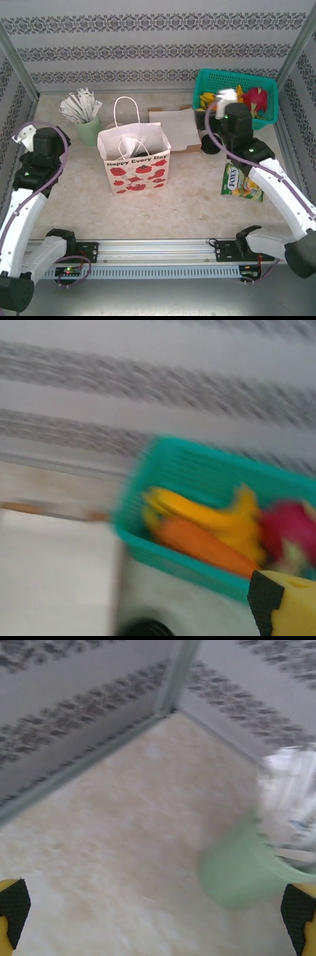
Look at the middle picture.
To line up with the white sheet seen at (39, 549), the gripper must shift left.
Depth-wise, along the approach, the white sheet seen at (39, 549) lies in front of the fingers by 251mm.
